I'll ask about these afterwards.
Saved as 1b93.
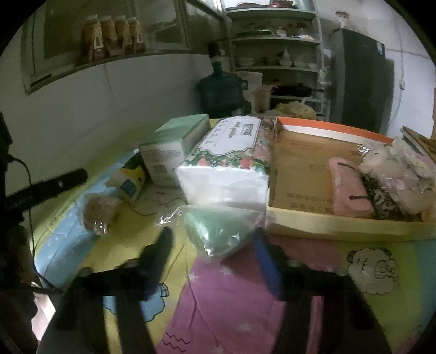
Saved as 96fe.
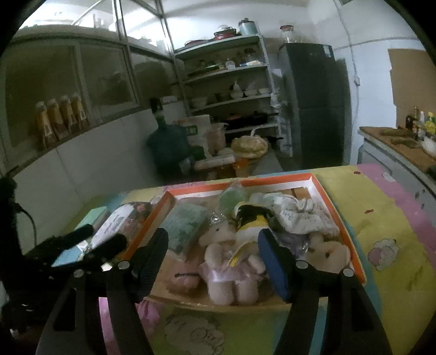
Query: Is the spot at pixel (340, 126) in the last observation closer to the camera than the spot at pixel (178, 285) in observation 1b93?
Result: No
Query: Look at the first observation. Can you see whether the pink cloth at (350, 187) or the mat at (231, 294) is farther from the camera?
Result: The pink cloth
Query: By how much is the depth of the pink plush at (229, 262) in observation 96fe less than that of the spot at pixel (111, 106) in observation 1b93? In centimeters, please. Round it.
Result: 25 cm
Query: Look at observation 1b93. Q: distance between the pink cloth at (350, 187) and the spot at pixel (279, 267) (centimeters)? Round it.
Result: Approximately 13 cm
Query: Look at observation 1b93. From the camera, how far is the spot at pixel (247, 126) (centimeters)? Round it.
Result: Approximately 18 cm
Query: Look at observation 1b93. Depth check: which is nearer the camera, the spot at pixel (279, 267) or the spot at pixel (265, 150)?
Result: The spot at pixel (279, 267)
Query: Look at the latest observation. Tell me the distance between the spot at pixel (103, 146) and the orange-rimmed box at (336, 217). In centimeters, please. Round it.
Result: Approximately 86 cm
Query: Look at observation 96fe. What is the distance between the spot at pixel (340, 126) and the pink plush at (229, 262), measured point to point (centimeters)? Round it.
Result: Approximately 206 cm
